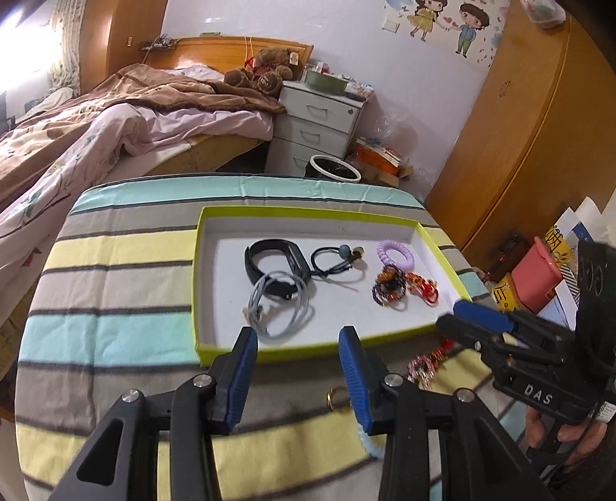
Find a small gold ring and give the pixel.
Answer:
(335, 398)

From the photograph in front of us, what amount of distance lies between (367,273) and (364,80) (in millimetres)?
1508

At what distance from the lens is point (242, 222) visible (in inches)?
10.10

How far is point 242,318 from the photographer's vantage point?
191 mm

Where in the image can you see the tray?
(200, 293)

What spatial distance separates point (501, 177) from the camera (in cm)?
70.1

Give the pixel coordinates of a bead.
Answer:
(335, 259)

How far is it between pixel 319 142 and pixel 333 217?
3.324 ft

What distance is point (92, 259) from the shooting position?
18.1cm

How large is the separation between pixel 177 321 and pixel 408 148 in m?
1.656

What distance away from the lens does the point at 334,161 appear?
1172 millimetres

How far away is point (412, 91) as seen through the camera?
3.977ft

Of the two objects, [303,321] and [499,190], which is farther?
[499,190]

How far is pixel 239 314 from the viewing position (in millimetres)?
193

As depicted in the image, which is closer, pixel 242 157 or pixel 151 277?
pixel 151 277

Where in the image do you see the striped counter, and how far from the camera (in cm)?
(113, 277), 17.9 cm

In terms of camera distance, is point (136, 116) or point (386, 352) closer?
point (386, 352)

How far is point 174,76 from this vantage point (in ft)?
3.765

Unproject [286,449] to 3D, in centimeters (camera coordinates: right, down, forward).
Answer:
(-1.3, 13.2, 12.6)

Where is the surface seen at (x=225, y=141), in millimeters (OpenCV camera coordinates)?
(-322, -437, 875)

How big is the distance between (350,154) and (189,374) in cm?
139.2
